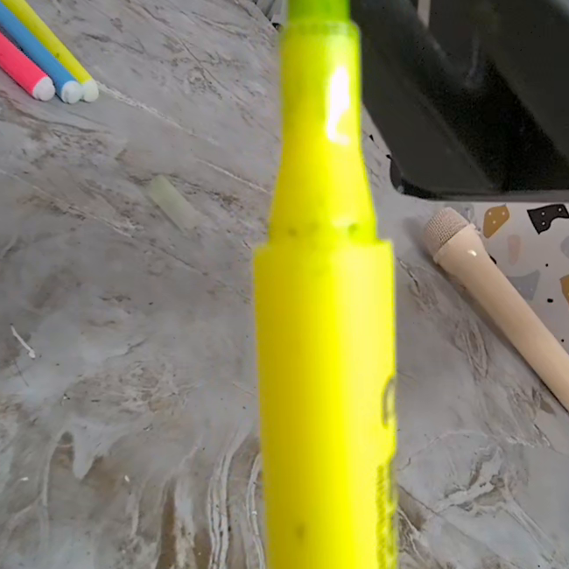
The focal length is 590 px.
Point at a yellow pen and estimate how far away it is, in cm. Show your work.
Location: (319, 263)
Opposite edges: (259, 387), (393, 383)
Span in pixels = √((393 - 259)² + (387 - 383)²) = 134 px
Actual span ≈ 1.4 cm
Depth = focal length × actual span / span in pixels = 590 × 1.4 / 134 = 6.2 cm
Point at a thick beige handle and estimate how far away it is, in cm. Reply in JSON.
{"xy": [466, 263], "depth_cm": 55.6}
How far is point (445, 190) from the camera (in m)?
0.113
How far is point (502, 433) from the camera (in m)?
0.460
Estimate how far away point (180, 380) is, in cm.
31.0
